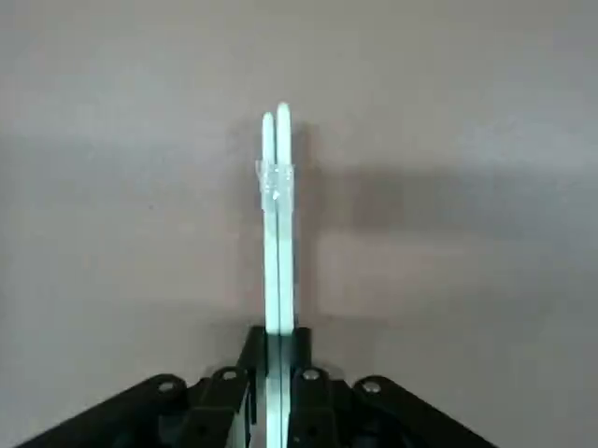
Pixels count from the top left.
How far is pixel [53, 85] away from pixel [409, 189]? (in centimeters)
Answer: 17.7 centimeters
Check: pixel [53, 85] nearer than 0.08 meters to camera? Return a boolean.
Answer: false
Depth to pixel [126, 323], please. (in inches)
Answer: 7.5 inches
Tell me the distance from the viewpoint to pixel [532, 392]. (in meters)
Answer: 0.188 meters
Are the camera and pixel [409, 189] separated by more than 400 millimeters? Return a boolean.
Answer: false
